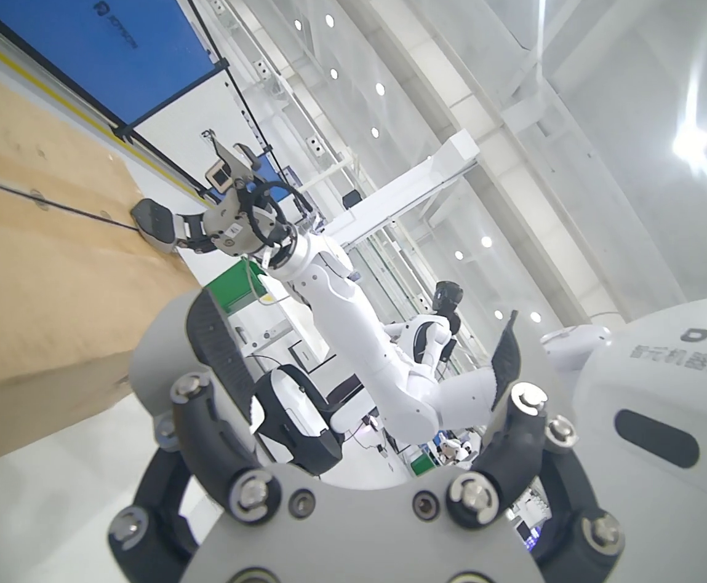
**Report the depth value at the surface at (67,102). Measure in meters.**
1.975 meters

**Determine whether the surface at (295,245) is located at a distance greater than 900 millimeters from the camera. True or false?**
false

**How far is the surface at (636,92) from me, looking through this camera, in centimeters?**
339.6 centimeters

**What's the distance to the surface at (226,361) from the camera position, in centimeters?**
10.0 centimeters

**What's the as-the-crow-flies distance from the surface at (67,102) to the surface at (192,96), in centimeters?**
95.7 centimeters

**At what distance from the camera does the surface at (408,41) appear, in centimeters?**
517.0 centimeters

